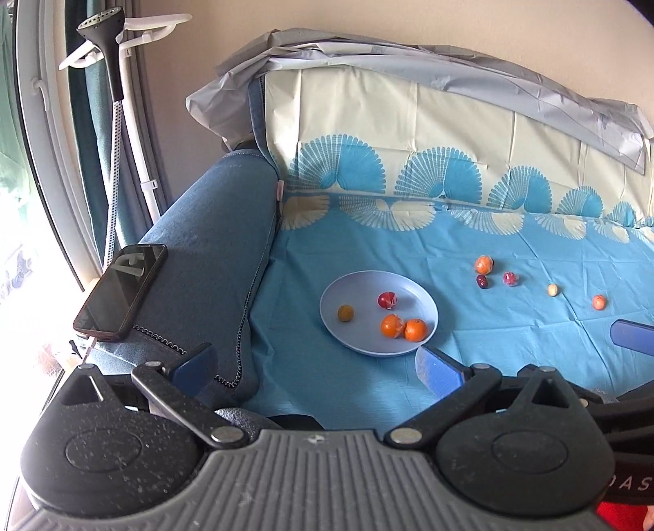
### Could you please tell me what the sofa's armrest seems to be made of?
It seems to be covered in a blue woven fabric.

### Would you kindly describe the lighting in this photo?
Bright daylight comes in from the left, where the view is overexposed, while the rest is clearly lit.

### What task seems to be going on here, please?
Gathering small fruit-like items onto a plate

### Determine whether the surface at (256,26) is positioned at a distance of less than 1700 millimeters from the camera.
yes

